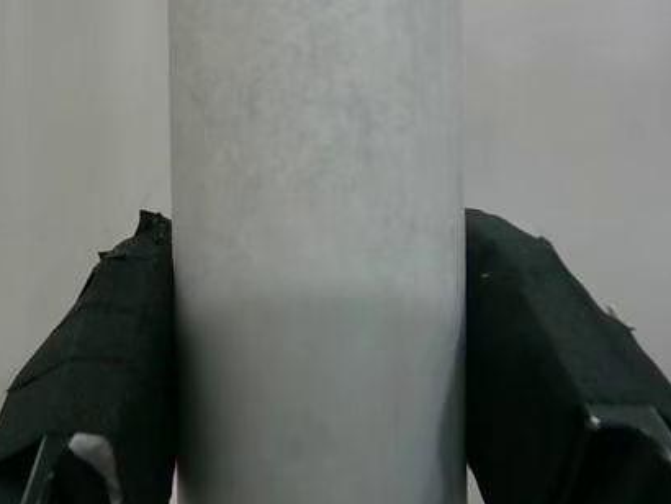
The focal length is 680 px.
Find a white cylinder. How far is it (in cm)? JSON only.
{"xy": [316, 40], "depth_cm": 6.9}
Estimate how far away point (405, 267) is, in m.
0.071
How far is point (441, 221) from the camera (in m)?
0.075
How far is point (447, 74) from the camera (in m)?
0.075
